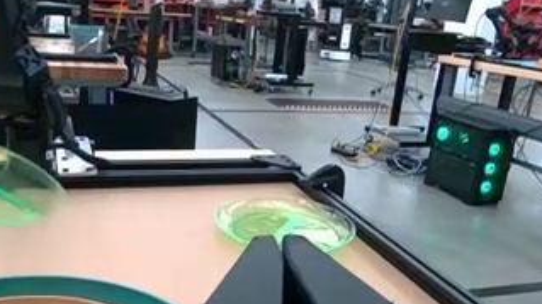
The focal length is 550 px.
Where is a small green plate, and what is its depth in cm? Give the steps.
Location: (279, 216)
Opposite edges: (216, 218), (353, 227)
Span in pixels = sqrt((353 - 216)**2 + (227 - 218)**2) = 137 px
Physical span ~ 16.9 cm
Distance from the camera = focal length * physical span / span in pixels = 550 * 16.9 / 137 = 67.8 cm
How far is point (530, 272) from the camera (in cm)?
255.7
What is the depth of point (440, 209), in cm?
326.7
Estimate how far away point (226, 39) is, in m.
5.618
